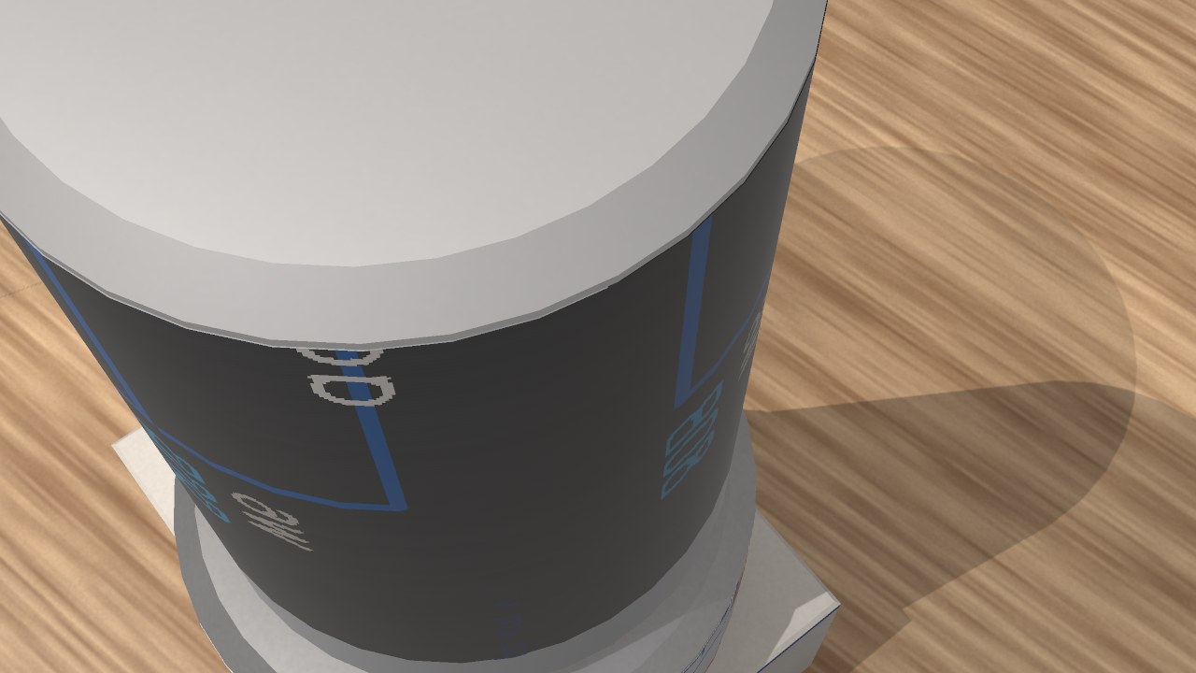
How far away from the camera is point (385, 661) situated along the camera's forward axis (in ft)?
0.620

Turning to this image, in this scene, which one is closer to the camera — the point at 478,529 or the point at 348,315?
the point at 348,315

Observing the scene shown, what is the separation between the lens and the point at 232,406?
12.0 centimetres

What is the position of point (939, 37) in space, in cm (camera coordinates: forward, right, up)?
(36.0, 8.2, 7.2)

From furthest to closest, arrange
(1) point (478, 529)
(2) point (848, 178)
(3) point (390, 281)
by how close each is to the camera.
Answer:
(2) point (848, 178), (1) point (478, 529), (3) point (390, 281)

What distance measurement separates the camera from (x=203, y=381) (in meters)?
0.117

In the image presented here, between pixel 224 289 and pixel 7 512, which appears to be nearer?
pixel 224 289

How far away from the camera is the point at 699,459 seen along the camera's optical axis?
0.163 metres

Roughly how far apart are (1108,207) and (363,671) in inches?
8.41

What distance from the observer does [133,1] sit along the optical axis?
11.5 cm

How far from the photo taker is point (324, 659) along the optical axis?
203mm

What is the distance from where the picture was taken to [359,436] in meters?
0.122

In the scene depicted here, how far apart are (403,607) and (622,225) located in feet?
0.235

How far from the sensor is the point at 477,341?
10.9cm

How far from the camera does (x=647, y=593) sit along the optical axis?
7.48 inches

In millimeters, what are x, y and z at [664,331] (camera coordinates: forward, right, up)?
(123, 5, 0)

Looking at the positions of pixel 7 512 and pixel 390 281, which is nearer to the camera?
pixel 390 281

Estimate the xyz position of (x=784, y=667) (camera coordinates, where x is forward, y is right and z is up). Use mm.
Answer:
(257, 32, -57)

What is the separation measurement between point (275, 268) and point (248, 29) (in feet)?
0.069

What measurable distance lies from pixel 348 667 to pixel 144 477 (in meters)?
0.069

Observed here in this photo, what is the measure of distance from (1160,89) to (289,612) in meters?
0.255

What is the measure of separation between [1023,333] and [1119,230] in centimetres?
3.6

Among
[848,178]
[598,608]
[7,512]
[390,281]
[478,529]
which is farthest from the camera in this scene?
[848,178]
